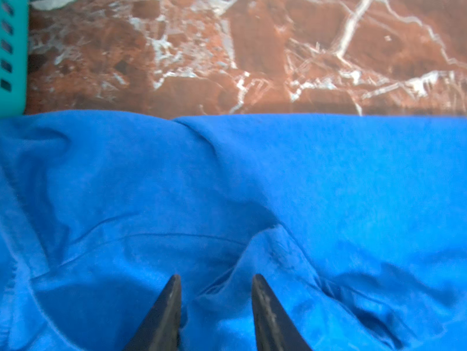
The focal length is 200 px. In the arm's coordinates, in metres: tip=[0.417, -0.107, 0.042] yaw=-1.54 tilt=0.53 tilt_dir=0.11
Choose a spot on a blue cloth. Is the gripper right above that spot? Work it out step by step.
Blue cloth: pixel (353, 207)
Going straight down, the gripper lands at: (216, 267)
Error right in the image ≈ 0.079 m
Error up in the image ≈ 0.034 m
Image right, in the arm's axes = (cos(yaw), sin(yaw)) = (cos(-1.54), sin(-1.54)) = (0.031, -1.000)
Image up, in the arm's axes = (-sin(yaw), cos(yaw)) = (1.000, 0.031)
Move = error right * image right + error up * image up = 0.079 * (0.031, -1.000) + 0.034 * (1.000, 0.031) = (0.036, -0.078) m
Goal = tip + move = (0.417, -0.107) + (0.036, -0.078) = (0.453, -0.185) m
Distance to move = sqrt(0.036^2 + (-0.078)^2) = 0.086 m
Lined up (within 0.02 m)? 0.086 >= 0.02, so no
